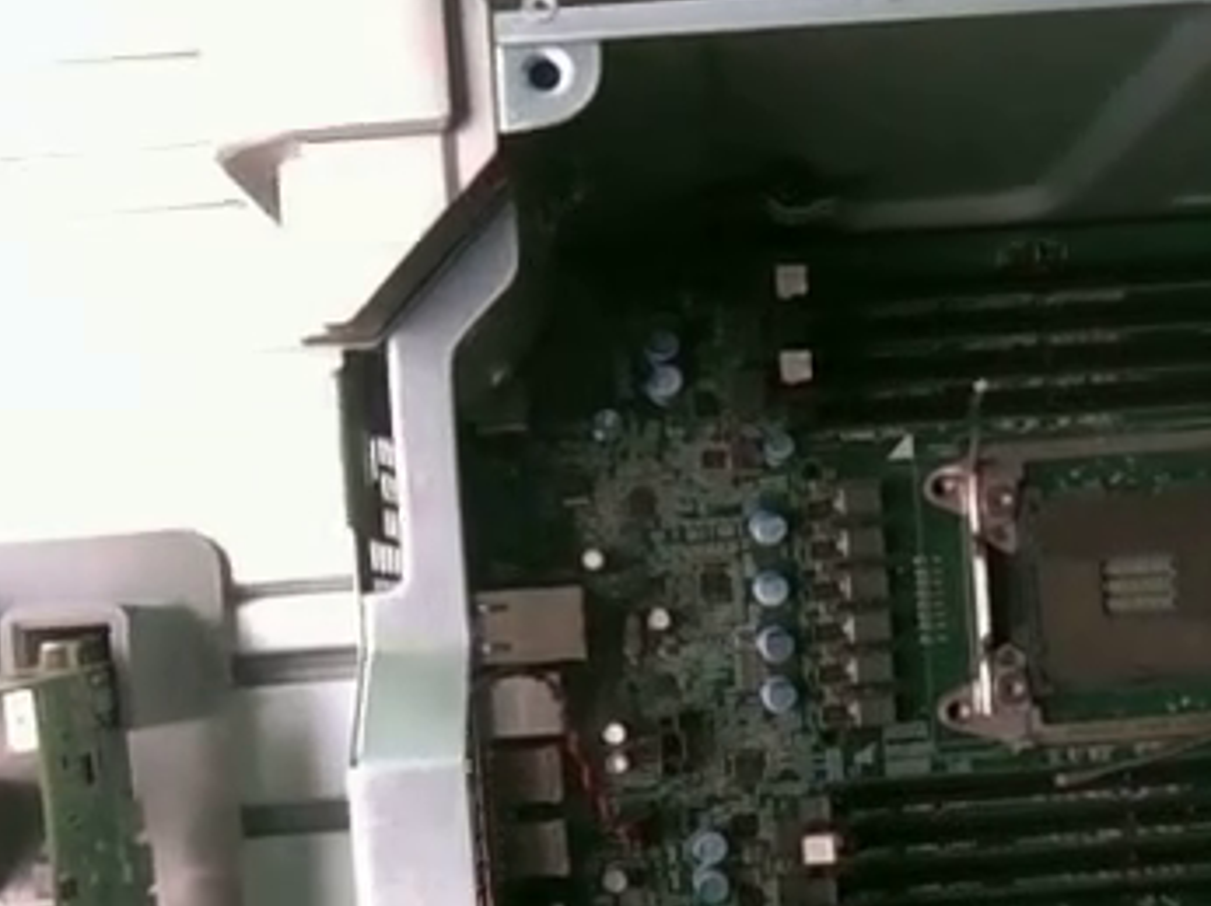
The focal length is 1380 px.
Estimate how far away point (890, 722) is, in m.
0.34
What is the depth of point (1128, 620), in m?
0.34
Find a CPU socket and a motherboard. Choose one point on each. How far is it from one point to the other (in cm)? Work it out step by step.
CPU socket: pixel (1132, 561), depth ≈ 34.4 cm
Motherboard: pixel (1086, 687), depth ≈ 34.3 cm
Difference in the image plane ≈ 3.4 cm
Depth difference = 34.4 - 34.3 = 0.1 cm
Distance = √(difference in the image plane² + depth difference²) = √(3.4² + 0.1²) = 3.4 cm
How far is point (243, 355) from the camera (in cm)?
36.0
